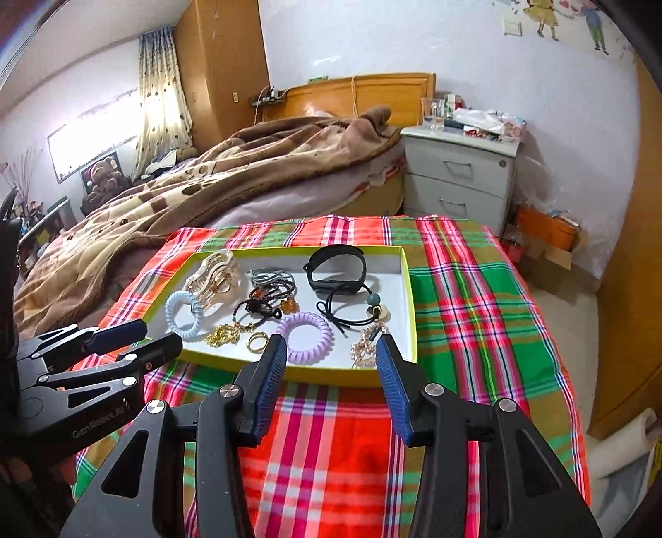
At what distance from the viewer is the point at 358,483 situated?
0.419 ft

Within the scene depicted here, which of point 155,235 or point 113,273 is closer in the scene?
point 113,273

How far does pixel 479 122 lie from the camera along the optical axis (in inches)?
26.73

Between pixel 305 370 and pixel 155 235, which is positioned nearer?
pixel 305 370

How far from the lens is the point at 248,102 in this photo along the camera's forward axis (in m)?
1.63

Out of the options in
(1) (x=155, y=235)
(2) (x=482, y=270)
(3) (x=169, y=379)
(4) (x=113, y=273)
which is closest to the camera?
(3) (x=169, y=379)

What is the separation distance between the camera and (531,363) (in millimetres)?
166

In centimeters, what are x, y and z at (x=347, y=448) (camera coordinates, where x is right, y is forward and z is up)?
(1.3, 14.9, -11.9)

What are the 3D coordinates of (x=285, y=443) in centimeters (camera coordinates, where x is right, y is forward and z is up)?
(-3.2, 15.5, -12.0)

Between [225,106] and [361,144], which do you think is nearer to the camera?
[361,144]

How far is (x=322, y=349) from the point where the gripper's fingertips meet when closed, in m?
0.09

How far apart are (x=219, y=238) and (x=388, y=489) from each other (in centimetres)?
40.4

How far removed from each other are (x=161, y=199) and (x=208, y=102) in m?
1.33

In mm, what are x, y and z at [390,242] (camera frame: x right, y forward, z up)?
(80, 325, 47)

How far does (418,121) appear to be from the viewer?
0.99 m

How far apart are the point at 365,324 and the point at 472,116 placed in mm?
953

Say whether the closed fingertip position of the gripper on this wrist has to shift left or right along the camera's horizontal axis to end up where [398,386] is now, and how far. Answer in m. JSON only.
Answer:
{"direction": "right", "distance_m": 0.023}

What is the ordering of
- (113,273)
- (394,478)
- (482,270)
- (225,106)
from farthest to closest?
(225,106) > (113,273) > (482,270) > (394,478)

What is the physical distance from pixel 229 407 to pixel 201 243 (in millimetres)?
379

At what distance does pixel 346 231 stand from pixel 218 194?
402 millimetres

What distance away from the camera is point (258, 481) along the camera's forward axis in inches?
5.16

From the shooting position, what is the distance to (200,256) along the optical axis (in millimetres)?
319

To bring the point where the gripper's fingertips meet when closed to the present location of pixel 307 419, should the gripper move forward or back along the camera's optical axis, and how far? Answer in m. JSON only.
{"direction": "forward", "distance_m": 0.040}

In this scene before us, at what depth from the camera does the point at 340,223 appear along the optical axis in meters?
0.37

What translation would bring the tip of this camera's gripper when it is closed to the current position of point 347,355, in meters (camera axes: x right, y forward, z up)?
(0.014, 0.079, -0.029)

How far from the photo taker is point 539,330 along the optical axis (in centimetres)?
18.9

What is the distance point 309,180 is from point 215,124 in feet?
5.14
